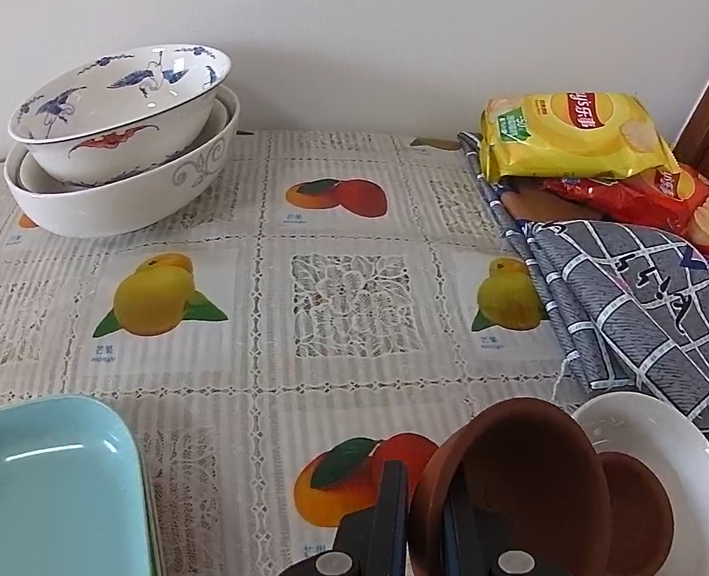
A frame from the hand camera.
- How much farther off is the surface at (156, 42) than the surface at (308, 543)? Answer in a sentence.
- I'd say 17.4 cm.
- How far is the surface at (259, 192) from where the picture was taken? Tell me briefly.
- About 36.6 cm from the camera.
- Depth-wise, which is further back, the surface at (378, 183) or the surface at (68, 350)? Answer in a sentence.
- The surface at (378, 183) is the farther one.
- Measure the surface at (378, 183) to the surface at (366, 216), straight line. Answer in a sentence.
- I'd say 5.1 cm.
